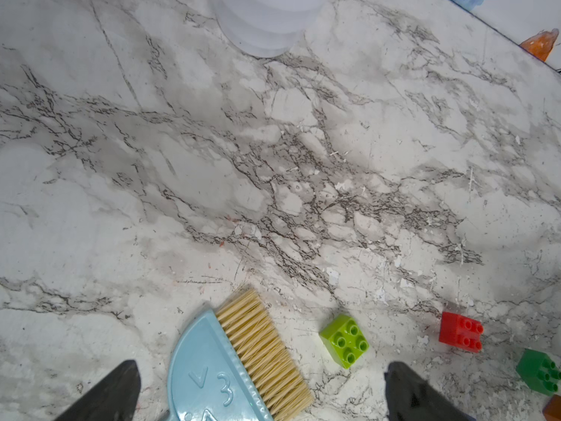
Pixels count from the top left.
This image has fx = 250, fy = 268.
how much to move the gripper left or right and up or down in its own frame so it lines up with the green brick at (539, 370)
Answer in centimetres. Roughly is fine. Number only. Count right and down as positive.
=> 32, 18
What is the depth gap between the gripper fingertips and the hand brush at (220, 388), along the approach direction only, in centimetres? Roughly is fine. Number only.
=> 7
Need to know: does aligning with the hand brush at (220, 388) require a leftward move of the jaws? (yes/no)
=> yes
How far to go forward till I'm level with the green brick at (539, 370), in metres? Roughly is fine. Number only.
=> 0.13
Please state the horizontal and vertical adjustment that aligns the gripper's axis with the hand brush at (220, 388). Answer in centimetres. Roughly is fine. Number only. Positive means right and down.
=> -3, 12
